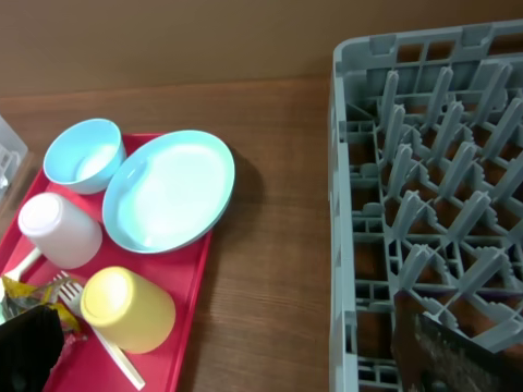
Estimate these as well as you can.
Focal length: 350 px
Operator: Once the photo is flipped left to right, which side of the frame holds the yellow cup, left or right?
Robot: right
Operator: Should a person facing the camera turn left to look at the red tray at column 88, row 371?
Robot: no
Operator: Left or right: which direction should I push the yellow cup to widen its gap from the photo's centre line?
Robot: left
